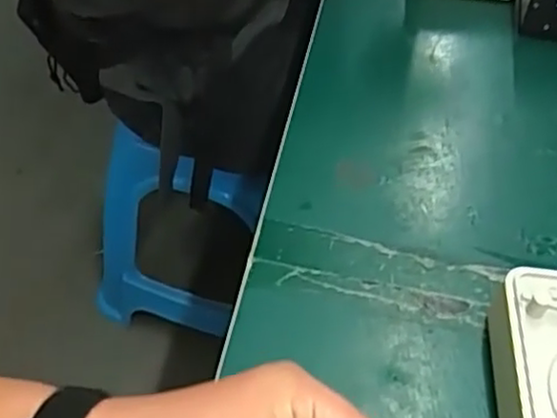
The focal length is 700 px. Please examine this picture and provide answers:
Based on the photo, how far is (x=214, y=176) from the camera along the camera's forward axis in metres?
0.88

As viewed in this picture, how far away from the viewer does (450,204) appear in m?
0.52

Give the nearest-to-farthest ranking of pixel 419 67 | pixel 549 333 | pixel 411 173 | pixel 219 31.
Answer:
pixel 549 333
pixel 411 173
pixel 419 67
pixel 219 31

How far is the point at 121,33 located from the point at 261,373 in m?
0.55

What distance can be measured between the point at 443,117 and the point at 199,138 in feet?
1.15

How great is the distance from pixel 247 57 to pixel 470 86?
0.28 meters

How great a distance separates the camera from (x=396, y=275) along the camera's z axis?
0.48 m

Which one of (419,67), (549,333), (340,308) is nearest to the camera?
(549,333)

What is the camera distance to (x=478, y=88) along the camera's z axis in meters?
0.60

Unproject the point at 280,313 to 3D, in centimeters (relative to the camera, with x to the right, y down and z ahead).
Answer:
(0.2, 6.7, 46.0)

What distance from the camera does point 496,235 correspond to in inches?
19.64

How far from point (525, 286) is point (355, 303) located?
0.345ft

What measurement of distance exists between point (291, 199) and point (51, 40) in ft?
1.59

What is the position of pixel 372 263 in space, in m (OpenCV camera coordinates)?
(0.064, 0.037, 0.482)

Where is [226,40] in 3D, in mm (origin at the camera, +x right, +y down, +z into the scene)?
(-57, -186, 767)

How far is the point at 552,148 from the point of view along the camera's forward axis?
54.8cm

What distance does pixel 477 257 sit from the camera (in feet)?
1.60

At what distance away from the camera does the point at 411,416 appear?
41.7 centimetres

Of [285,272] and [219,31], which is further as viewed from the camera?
[219,31]

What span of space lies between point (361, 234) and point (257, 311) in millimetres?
93

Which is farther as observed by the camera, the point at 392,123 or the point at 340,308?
the point at 392,123

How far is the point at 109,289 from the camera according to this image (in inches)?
44.37

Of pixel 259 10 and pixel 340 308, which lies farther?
pixel 259 10
